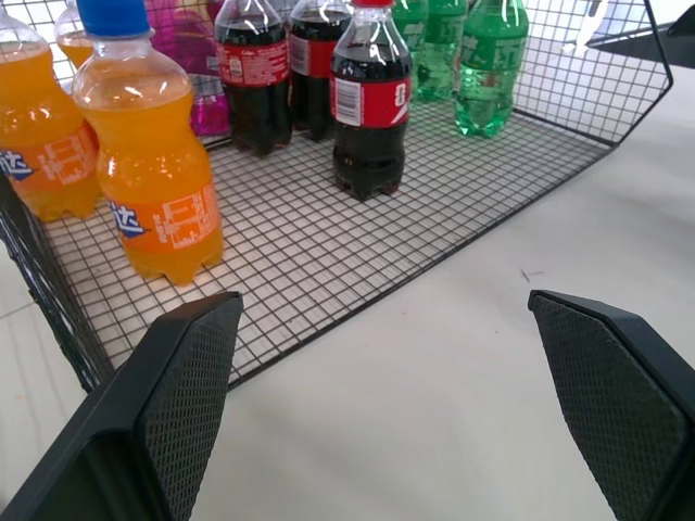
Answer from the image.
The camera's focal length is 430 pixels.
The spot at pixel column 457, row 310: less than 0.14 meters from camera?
No.

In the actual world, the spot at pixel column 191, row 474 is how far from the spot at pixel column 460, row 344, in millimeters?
191 millimeters.

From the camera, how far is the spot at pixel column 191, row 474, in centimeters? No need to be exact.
7 centimeters.

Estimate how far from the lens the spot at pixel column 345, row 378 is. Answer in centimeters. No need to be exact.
22 centimeters.

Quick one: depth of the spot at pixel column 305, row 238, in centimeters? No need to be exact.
32 centimeters.

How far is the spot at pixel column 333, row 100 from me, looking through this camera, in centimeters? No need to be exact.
31 centimeters.

